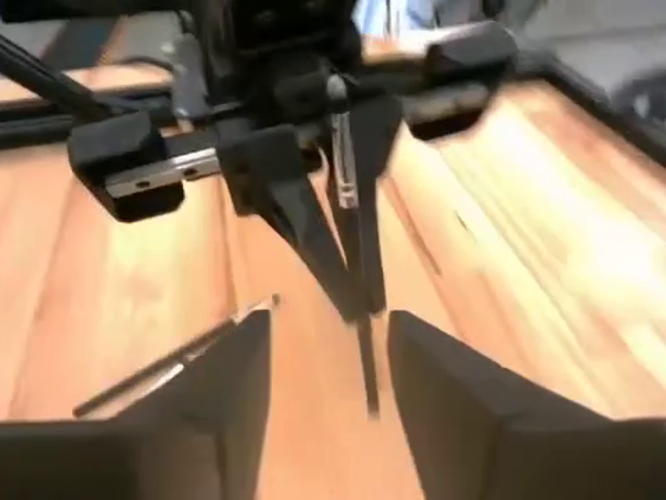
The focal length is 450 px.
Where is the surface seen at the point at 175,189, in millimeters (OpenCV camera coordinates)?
(-70, -27, 194)

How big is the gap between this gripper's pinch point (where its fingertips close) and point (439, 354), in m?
0.03

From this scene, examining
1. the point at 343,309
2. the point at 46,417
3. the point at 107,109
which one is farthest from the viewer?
the point at 107,109

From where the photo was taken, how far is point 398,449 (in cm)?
23.9

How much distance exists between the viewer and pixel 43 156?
0.42 m

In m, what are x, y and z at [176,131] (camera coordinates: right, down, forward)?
(-0.161, -0.122, 0.450)

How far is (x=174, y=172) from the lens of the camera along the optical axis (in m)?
0.18

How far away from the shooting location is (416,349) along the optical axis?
8.9cm

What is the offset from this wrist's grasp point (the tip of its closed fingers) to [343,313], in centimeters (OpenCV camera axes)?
(0.3, 0.3, 5.2)

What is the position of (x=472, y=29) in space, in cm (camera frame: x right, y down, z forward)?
(5.3, -8.5, 18.0)

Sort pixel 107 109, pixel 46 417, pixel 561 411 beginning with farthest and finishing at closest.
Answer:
pixel 107 109 > pixel 46 417 > pixel 561 411

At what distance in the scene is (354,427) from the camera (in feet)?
0.81

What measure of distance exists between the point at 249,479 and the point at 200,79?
47.6 cm

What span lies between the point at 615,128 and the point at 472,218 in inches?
8.33

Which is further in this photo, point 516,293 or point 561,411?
point 516,293

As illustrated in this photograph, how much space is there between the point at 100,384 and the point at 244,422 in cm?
23.1

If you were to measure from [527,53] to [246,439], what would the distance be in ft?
1.98

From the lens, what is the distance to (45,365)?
0.26 metres

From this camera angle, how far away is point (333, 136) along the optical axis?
16.9cm

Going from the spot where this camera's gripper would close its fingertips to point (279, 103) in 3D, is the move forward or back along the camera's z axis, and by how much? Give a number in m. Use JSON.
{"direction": "forward", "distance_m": 0.061}

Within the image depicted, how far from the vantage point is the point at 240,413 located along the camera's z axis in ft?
0.21

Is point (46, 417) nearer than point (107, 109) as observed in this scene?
Yes

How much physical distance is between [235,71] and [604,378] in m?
0.26

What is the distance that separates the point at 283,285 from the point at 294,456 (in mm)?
117

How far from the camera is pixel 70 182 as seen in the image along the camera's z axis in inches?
15.37

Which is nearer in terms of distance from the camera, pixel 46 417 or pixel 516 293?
pixel 46 417

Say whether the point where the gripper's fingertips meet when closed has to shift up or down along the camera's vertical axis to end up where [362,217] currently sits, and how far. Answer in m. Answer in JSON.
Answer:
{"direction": "up", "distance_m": 0.031}
